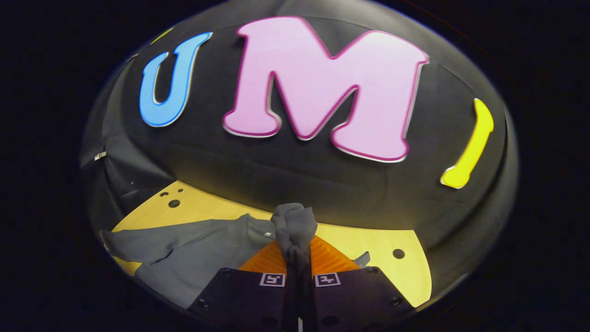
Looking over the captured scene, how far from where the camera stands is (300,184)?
347 millimetres

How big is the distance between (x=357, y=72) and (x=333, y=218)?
438 mm

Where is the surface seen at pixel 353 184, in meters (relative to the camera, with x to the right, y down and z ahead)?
(0.129, 0.037, 0.314)

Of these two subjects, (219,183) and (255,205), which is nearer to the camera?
(219,183)

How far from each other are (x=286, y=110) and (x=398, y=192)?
0.335 m

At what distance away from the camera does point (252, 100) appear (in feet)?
0.720

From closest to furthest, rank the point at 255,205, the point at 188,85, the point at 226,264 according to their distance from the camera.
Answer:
the point at 188,85 < the point at 226,264 < the point at 255,205

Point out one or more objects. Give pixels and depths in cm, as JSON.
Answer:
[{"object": "table", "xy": [368, 240], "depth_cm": 40.7}]

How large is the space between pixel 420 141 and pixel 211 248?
572 millimetres

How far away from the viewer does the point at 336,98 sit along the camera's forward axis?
200mm

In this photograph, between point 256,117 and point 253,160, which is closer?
point 256,117

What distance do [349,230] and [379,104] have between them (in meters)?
0.446

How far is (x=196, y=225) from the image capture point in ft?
1.167

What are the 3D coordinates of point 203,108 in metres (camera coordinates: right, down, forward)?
(-0.196, -0.146, 0.241)

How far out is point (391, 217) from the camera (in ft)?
1.274

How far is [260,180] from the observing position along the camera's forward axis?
36.2 centimetres

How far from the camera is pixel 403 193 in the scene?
0.304 metres

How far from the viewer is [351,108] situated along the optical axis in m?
0.205
